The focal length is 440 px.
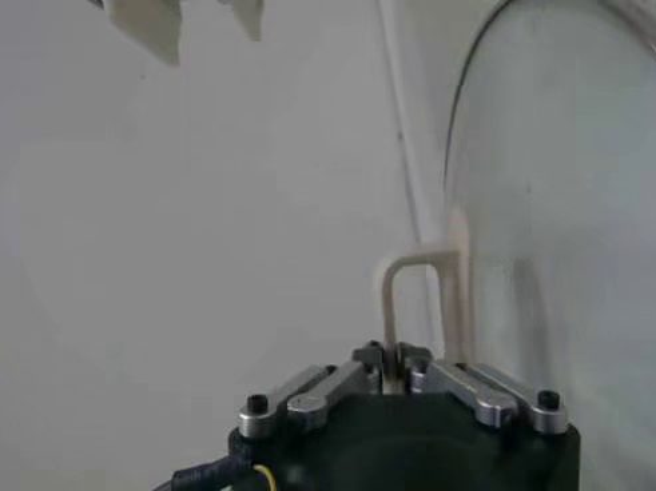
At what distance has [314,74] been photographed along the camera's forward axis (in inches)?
22.47

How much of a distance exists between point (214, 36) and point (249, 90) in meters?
0.080

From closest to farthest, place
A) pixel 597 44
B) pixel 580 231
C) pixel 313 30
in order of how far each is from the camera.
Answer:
1. pixel 597 44
2. pixel 580 231
3. pixel 313 30

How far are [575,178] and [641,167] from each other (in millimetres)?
35

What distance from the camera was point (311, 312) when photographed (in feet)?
1.931

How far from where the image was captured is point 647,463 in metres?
0.143

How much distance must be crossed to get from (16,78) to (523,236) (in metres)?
0.649

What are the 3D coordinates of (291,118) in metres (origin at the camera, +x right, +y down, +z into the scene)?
(-0.045, -0.165, 0.576)

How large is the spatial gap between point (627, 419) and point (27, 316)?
2.218 ft

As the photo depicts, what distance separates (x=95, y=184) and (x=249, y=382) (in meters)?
0.325

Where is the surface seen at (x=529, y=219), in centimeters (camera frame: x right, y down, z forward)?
(9.6, -1.2, 20.1)

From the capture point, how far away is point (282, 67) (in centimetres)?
57.2

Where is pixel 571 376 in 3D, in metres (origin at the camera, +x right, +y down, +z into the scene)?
(0.109, 0.059, 0.187)

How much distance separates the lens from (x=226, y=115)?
57.9cm

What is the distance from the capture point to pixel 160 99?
1.909 feet

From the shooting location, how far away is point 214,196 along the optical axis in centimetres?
58.6

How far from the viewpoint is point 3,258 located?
23.64 inches

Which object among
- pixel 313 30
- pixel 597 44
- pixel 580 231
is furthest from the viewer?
pixel 313 30

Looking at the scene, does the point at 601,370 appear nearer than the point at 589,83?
No

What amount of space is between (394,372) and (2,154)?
606 millimetres

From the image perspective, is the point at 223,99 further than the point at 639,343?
Yes

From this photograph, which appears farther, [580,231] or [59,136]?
[59,136]

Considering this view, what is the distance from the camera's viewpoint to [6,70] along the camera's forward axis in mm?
586
